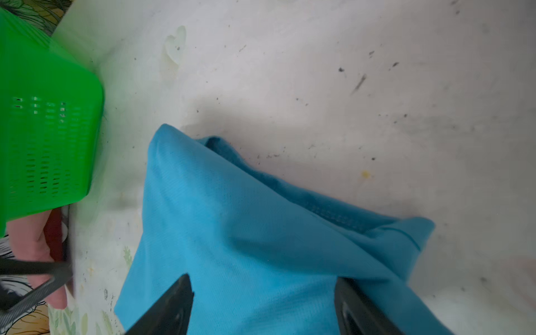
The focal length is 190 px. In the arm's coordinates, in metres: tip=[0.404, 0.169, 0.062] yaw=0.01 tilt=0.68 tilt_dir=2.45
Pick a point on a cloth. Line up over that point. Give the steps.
Cloth: at (209, 221)
Where the gripper would land: (269, 275)
Gap right in the picture ≈ -0.040 m
Gap up in the picture ≈ 0.024 m
Picture right, in the arm's axes = (cos(yaw), sin(yaw)) = (cos(0.01), sin(0.01)) = (1.000, 0.010)
Picture up, in the arm's axes = (-sin(yaw), cos(yaw)) = (-0.010, 1.000)
Move = gap right × picture right + gap up × picture up = -0.040 × (1.000, 0.010) + 0.024 × (-0.010, 1.000) = (-0.040, 0.024) m
New position = tip + move = (0.404, 0.169) + (-0.040, 0.024) = (0.364, 0.193) m
Length of the move = √((-0.040)² + 0.024²) = 0.047 m
Already lined up (within 0.02 m)? 0.047 ≥ 0.02, so no
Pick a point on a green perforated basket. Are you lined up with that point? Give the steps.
Green perforated basket: at (51, 92)
Where the gripper would land: (269, 275)
Gap right in the picture ≈ -0.278 m
Gap up in the picture ≈ 0.140 m
Picture right, in the arm's axes = (cos(yaw), sin(yaw)) = (cos(0.01), sin(0.01)) = (1.000, 0.010)
Picture up, in the arm's axes = (-sin(yaw), cos(yaw)) = (-0.010, 1.000)
Move = gap right × picture right + gap up × picture up = -0.278 × (1.000, 0.010) + 0.140 × (-0.010, 1.000) = (-0.279, 0.137) m
New position = tip + move = (0.404, 0.169) + (-0.279, 0.137) = (0.125, 0.306) m
Length of the move = √((-0.279)² + 0.137²) = 0.311 m
Lined up (within 0.02 m)? 0.311 ≥ 0.02, so no
